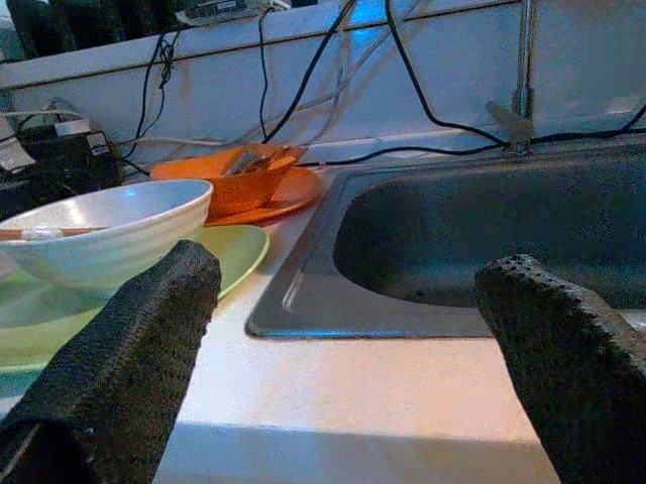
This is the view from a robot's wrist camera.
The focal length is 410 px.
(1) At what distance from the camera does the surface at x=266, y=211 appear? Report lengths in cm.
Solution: Estimated at 46.3 centimetres.
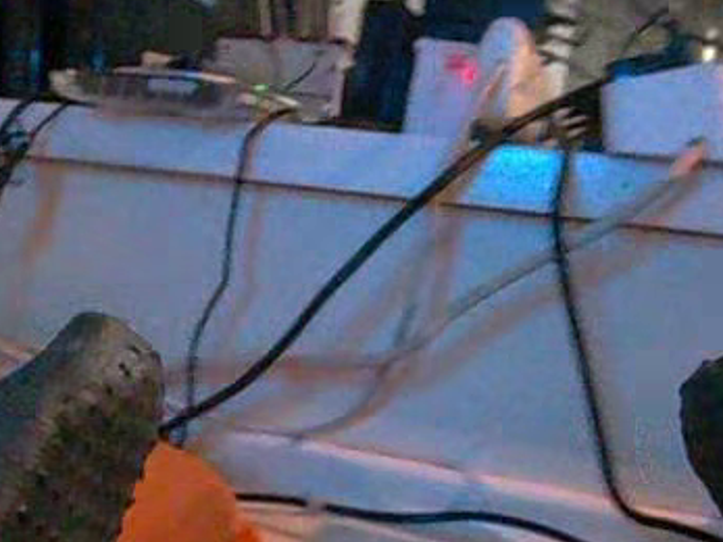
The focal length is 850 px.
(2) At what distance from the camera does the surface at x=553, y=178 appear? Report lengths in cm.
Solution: Estimated at 43.9 centimetres.
